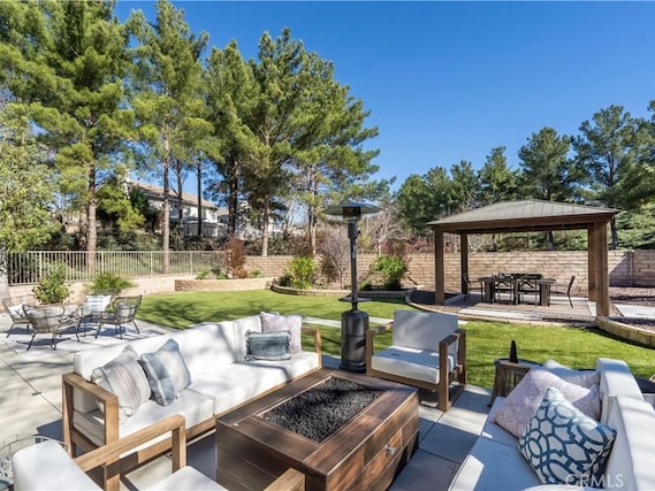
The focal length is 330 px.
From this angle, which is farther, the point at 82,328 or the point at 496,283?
the point at 496,283

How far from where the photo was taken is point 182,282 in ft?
45.2

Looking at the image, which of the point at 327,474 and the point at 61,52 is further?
the point at 61,52

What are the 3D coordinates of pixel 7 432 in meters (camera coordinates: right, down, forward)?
(-2.93, 1.71, 2.93)

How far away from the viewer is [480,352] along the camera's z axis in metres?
5.33

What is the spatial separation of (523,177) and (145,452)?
23425 millimetres

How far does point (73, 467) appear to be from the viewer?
4.26ft

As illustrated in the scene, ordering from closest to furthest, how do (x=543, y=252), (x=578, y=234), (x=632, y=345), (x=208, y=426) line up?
1. (x=208, y=426)
2. (x=632, y=345)
3. (x=543, y=252)
4. (x=578, y=234)

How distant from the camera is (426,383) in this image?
3.54 m

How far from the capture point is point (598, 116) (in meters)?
18.6

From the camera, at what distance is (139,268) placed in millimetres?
13628

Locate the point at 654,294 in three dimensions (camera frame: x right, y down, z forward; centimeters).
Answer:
(911, 138, 963)

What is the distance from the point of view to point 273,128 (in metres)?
17.5

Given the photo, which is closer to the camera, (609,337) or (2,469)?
(2,469)

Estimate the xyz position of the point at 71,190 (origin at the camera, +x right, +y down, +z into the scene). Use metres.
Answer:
(-9.49, -2.05, 11.98)

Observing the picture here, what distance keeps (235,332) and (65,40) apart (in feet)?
48.5

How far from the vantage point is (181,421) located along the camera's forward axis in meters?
2.09

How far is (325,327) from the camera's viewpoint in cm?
700

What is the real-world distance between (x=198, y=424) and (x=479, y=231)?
9.84 m

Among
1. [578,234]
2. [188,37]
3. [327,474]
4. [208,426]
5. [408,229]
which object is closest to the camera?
[327,474]

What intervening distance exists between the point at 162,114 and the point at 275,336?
14520 mm

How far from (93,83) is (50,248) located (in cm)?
735

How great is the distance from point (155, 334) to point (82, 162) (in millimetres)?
9756
